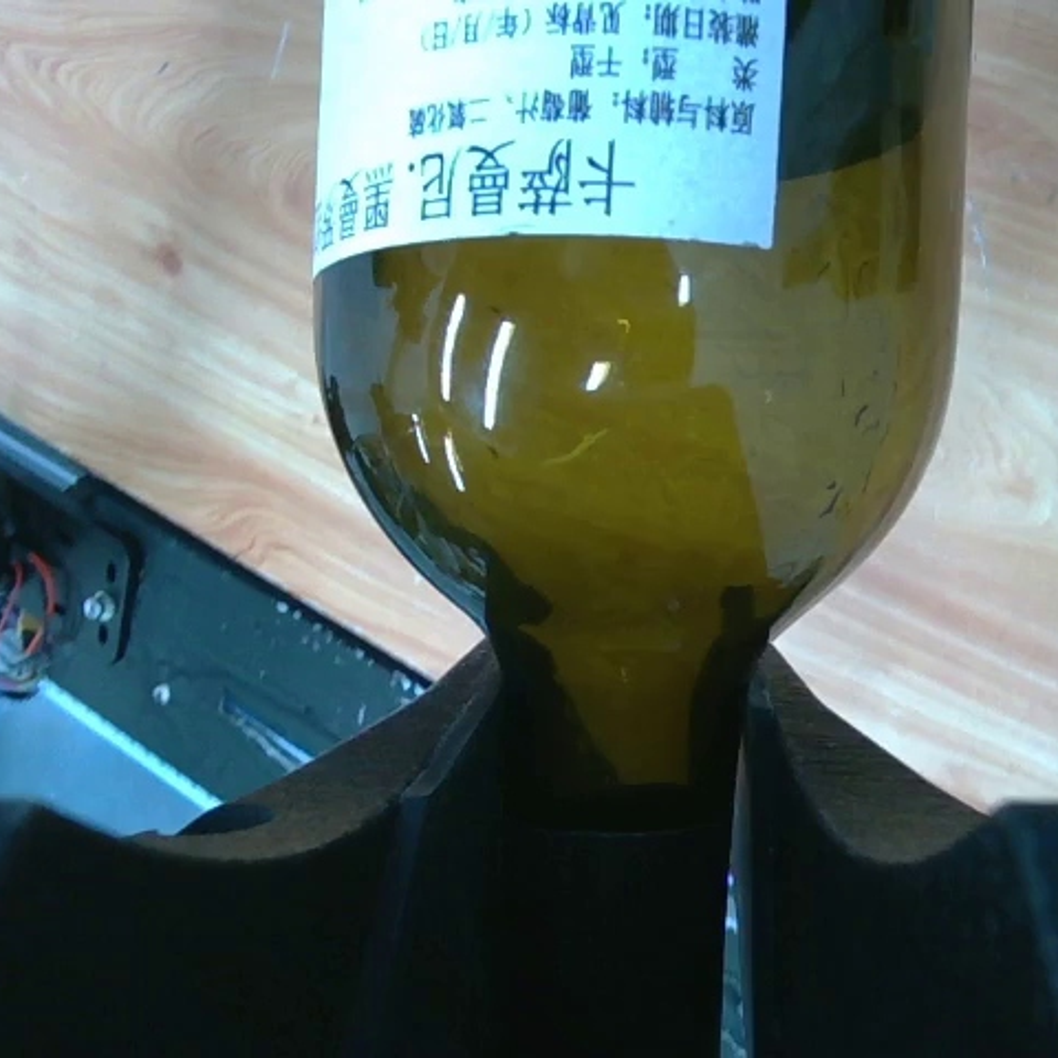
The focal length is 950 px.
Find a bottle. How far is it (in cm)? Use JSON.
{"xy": [633, 358], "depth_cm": 9.1}
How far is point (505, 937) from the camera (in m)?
0.110
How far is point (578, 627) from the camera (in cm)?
10.4
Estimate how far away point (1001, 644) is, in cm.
29.7
